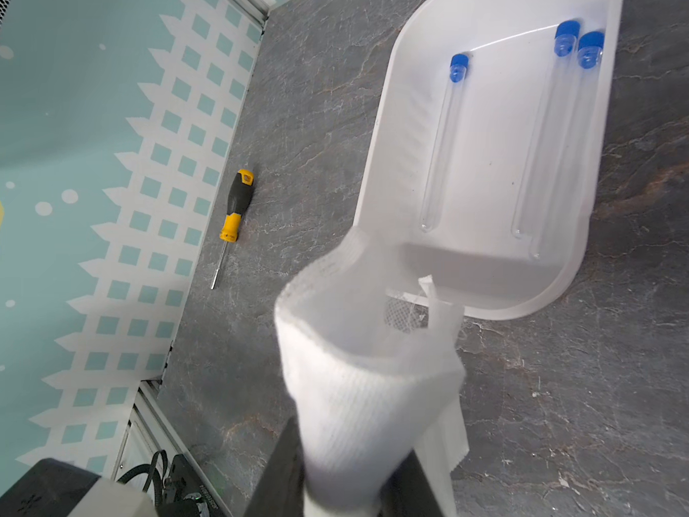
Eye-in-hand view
Does the gap between the lens and pixel column 300, row 390 exceed 1 inch? (Y/N)

Y

Let me check the distance from pixel column 300, row 390 to pixel column 300, row 36. [inches] Tell me briefly.

The distance is about 23.6 inches.

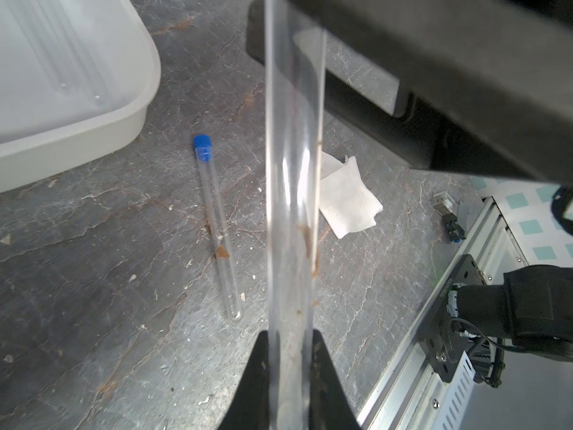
Does the gap between the lens and the table at column 51, row 297 exceed 4 inches? (Y/N)

Y

Let me check the distance from pixel column 224, row 287 to pixel column 543, row 293. [inches] Tell me briefly.

The distance is about 13.5 inches.

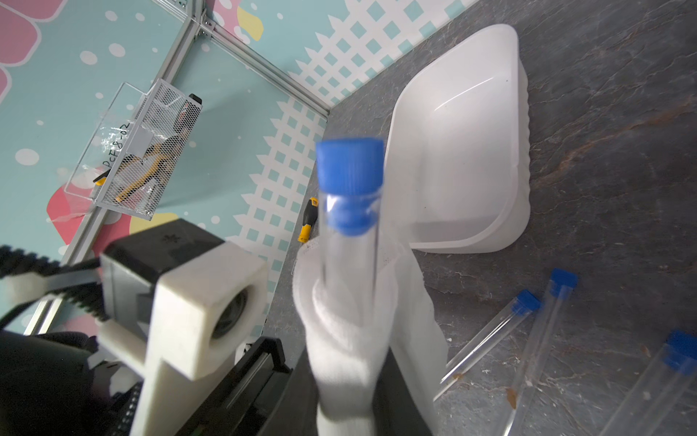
Does the gap between the lens and pixel column 562, row 274 exceed 19 inches? (Y/N)

N

Let me check the distance from pixel column 260, row 147 to pixel column 562, row 274. [inches] Tell me briefly.

The distance is about 28.6 inches.

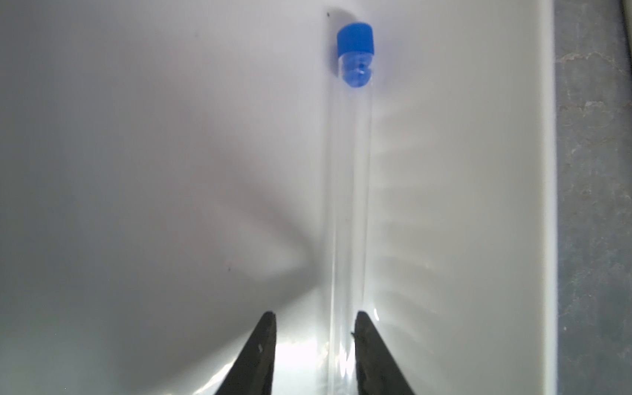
Does the gap between the lens and the test tube at column 350, row 201 exceed 9 inches? (Y/N)

N

Let me check the distance from pixel column 263, row 227 to the test tube at column 350, row 201. [inches] Tell me briefly.

The distance is about 1.6 inches.

